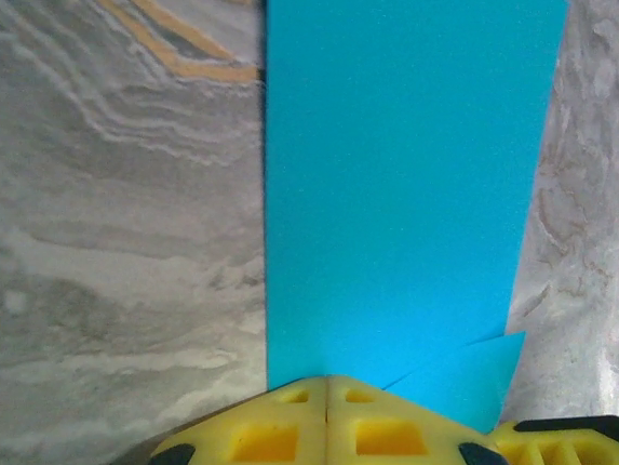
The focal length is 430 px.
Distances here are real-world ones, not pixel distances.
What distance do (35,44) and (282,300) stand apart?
0.053 meters

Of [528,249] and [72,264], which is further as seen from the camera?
[528,249]

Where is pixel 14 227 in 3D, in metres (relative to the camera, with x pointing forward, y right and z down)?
(0.050, -0.035, -0.001)

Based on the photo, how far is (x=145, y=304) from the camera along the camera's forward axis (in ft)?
0.207

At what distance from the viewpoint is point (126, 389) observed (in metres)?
0.064

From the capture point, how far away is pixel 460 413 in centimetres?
14.3

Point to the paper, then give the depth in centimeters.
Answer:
[399,175], 9.5 centimeters

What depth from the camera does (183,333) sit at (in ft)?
0.223

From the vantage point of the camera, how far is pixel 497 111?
117mm

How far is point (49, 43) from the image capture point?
49 millimetres

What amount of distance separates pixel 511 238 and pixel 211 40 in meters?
0.118

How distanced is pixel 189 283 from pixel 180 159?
19 millimetres

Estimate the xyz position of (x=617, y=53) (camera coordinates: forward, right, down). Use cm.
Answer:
(16.9, 12.5, -7.2)

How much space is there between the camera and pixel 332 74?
76 millimetres

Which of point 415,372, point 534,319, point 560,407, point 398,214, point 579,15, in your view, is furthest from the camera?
point 560,407

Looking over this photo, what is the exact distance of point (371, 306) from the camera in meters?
0.098

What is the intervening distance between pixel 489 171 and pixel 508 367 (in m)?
0.086

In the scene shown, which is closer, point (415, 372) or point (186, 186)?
point (186, 186)
